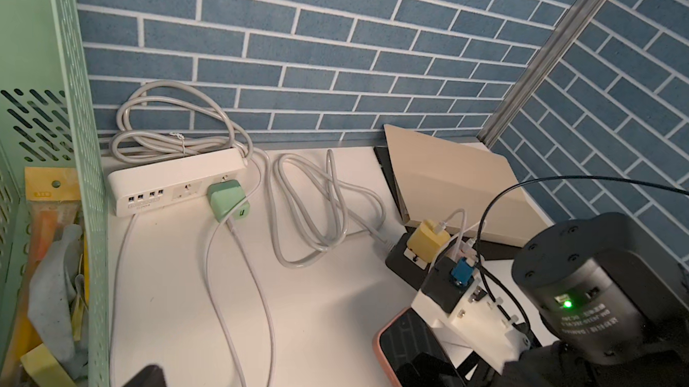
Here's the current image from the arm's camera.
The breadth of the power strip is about 53 millimetres.
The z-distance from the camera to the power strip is 400 millimetres.
